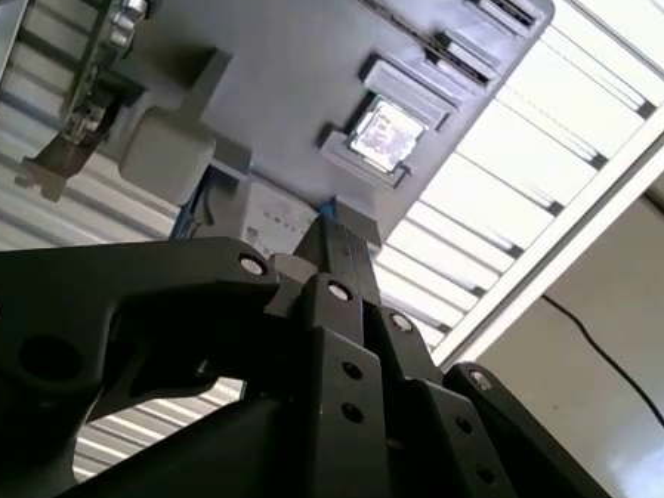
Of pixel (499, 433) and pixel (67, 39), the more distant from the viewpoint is pixel (67, 39).
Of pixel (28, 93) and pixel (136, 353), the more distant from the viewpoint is pixel (28, 93).
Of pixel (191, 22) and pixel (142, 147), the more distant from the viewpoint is pixel (191, 22).
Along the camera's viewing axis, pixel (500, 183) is thirty-nine centimetres out.
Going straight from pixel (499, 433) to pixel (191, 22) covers twenty-nine centimetres.
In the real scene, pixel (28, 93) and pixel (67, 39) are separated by four centimetres, point to point.
